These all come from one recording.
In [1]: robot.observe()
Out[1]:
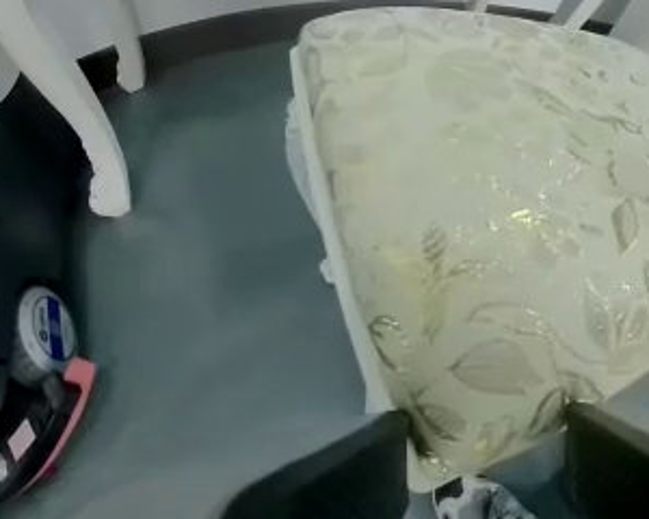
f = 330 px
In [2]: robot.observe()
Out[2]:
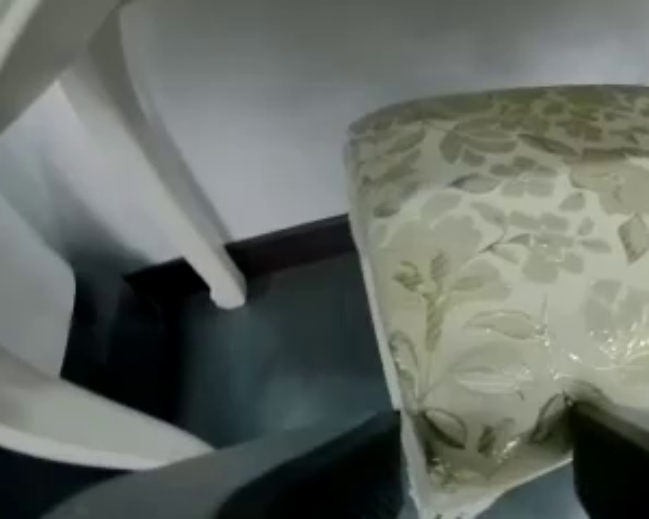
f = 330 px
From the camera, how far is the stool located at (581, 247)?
Close to 87 millimeters.
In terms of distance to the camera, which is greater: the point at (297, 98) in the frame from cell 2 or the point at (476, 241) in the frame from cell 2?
The point at (297, 98) in the frame from cell 2 is the more distant one.
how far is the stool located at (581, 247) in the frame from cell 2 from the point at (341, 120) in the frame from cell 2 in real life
About 488 millimeters, straight-line.
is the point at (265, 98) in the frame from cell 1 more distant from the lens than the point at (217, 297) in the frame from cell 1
Yes.
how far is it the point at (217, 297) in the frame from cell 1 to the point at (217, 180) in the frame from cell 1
About 234 millimeters.
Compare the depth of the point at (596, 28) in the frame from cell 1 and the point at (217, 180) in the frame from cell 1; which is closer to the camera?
The point at (217, 180) in the frame from cell 1, it seems.
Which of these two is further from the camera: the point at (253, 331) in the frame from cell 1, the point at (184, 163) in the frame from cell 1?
It would be the point at (184, 163) in the frame from cell 1.
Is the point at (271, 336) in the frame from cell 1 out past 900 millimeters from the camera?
No.
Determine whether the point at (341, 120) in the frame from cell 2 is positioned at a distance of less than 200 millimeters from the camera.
No.
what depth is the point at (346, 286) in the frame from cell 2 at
Depth: 668 millimeters.
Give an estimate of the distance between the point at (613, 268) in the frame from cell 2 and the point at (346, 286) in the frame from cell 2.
Looks like 593 millimeters.
